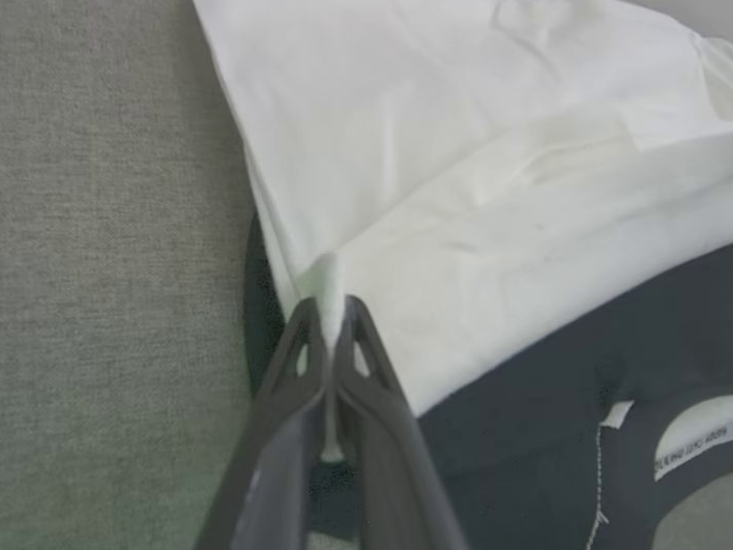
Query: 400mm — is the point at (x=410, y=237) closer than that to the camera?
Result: yes
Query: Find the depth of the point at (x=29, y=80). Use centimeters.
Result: 14.3
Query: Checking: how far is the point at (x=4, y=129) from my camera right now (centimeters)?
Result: 13.3
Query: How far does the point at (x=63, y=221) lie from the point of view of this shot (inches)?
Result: 5.2
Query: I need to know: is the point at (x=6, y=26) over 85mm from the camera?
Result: yes
